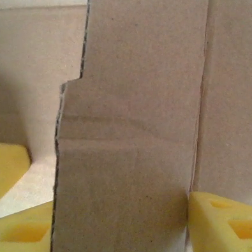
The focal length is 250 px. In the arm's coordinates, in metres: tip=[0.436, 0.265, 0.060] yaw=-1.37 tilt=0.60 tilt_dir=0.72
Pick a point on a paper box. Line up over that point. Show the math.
Paper box: at (134, 85)
Where the gripper would land: (139, 205)
Error right in the picture ≈ 0.006 m
Error up in the picture ≈ 0.042 m
Picture right, in the arm's axes = (cos(yaw), sin(yaw)) = (cos(-1.37), sin(-1.37)) = (0.199, -0.980)
Picture up, in the arm's axes = (-sin(yaw), cos(yaw)) = (0.980, 0.199)
Move = error right · picture right + error up · picture up = 0.006 · (0.199, -0.980) + 0.042 · (0.980, 0.199) = (0.042, 0.002) m
Target = tip + move = (0.436, 0.265) + (0.042, 0.002) = (0.478, 0.267) m
Distance to move = √(0.042² + 0.002²) = 0.042 m
Lined up already (within 0.02 m)? 0.042 ≥ 0.02, so no
